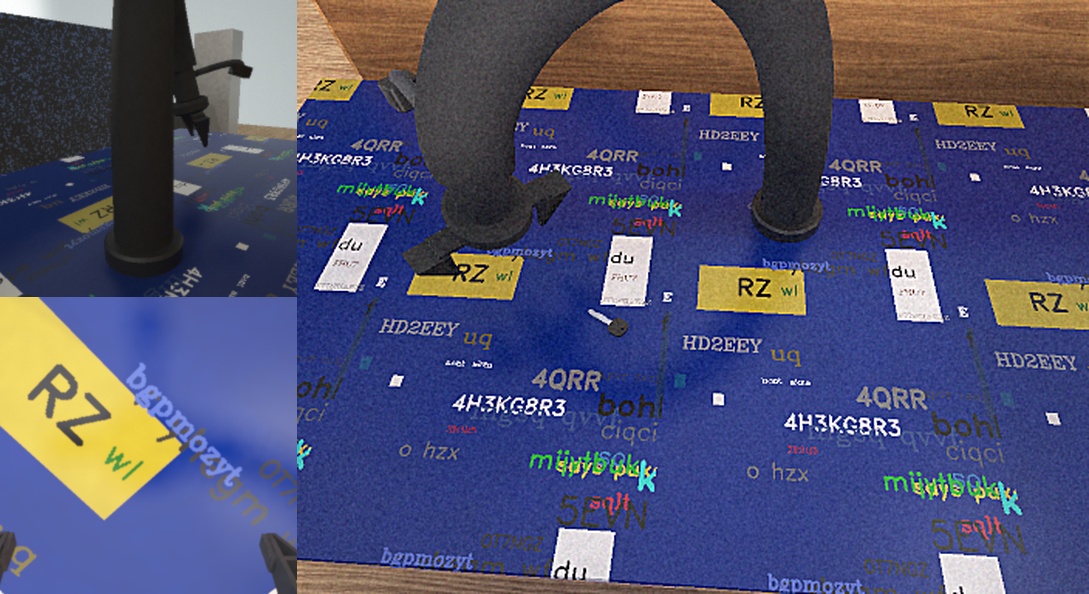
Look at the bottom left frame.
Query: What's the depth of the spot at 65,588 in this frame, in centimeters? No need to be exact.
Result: 23 centimeters
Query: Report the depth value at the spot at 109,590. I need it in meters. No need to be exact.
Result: 0.23 meters
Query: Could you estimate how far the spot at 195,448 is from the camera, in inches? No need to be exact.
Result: 8 inches
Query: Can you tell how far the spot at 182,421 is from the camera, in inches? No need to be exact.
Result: 8 inches
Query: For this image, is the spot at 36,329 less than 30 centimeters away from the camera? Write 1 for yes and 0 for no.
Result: 1
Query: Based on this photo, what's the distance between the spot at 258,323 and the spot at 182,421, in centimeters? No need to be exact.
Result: 6 centimeters
